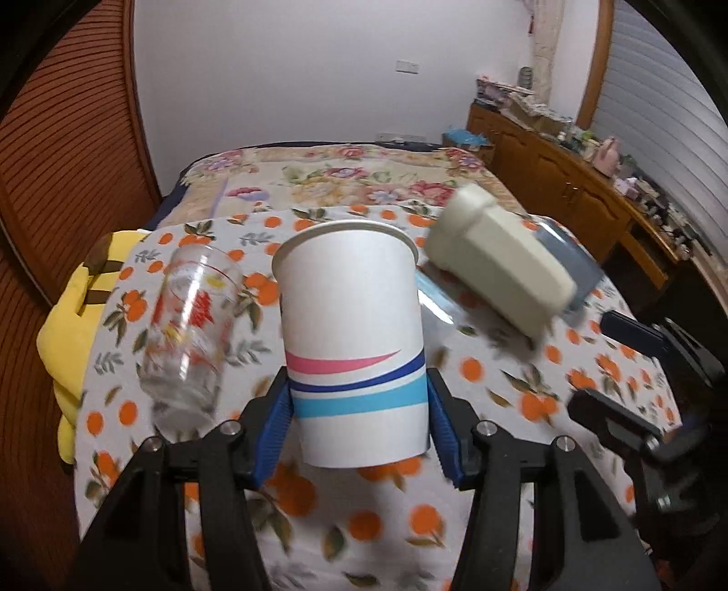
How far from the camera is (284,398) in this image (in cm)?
9.4

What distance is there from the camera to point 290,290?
0.330 feet

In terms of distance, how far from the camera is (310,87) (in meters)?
1.450

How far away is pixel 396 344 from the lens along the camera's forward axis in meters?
0.092

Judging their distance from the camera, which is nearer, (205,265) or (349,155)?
(205,265)

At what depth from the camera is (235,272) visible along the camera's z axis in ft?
0.624

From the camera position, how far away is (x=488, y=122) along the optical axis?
1604mm

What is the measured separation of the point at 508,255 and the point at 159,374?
26.1cm

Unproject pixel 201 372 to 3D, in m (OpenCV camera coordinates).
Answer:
(-0.097, 0.043, 0.146)

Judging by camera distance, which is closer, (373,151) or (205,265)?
(205,265)

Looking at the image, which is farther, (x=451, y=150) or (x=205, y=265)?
(x=451, y=150)

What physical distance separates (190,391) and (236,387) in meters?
0.040

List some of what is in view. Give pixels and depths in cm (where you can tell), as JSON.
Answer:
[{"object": "printed glass", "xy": [191, 328]}, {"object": "yellow plush", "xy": [78, 318]}, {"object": "white paper cup", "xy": [351, 337], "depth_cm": 8.9}, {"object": "wooden cabinet", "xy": [569, 177], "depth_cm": 109.6}]

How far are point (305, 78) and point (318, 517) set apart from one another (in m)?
2.077

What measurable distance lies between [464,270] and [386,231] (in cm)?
14.8

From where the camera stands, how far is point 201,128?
1.442 m

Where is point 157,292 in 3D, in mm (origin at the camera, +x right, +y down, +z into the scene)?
(-198, -9, 218)

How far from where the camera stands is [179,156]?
153.6 centimetres
